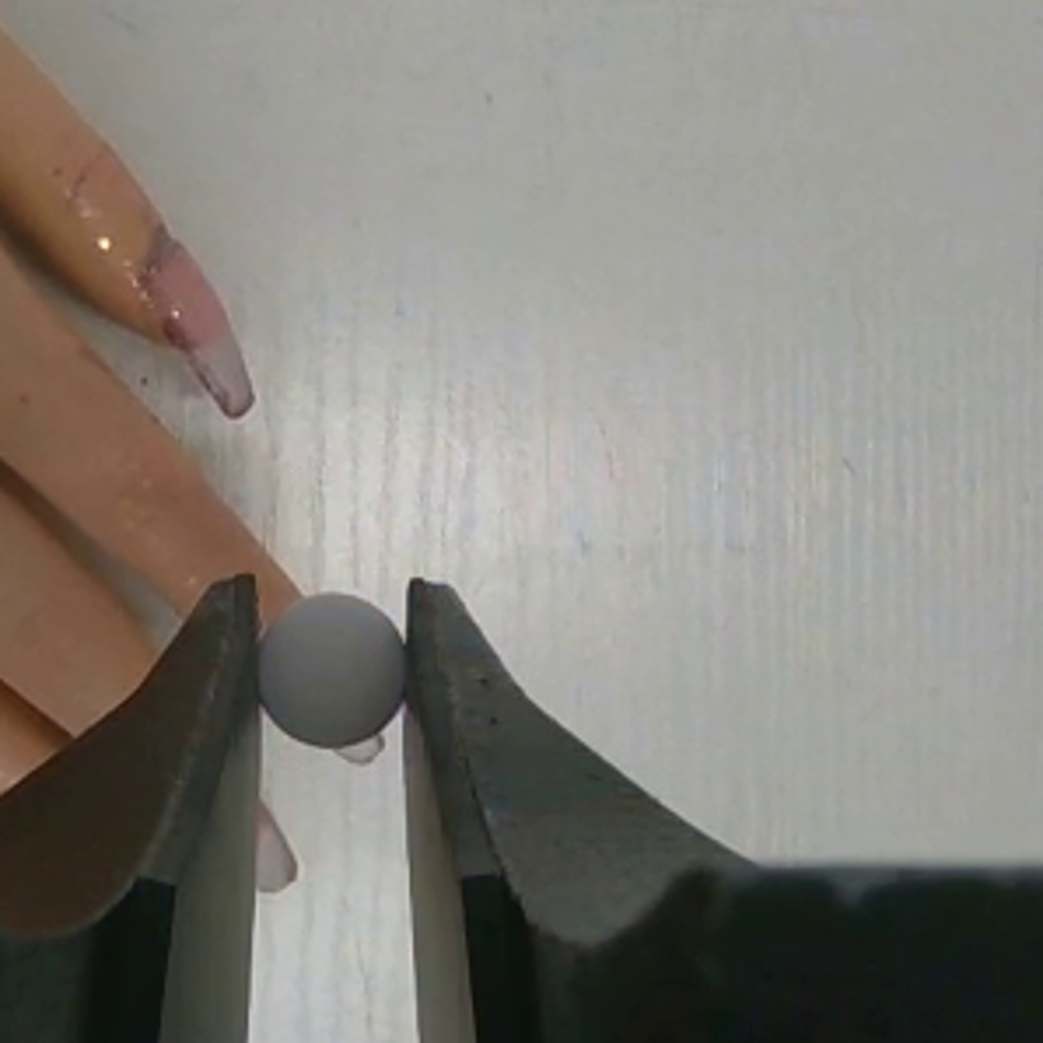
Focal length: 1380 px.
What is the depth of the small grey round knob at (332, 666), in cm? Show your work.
Physical span ≈ 1.5 cm
Endpoints: (332, 596), (332, 747)
Span in pixels = 747 - 596 = 151 px
Depth = focal length × physical span / span in pixels = 1380 × 1.5 / 151 = 13.7 cm
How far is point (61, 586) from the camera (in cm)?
17.7
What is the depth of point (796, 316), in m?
0.22
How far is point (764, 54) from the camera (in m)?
0.22
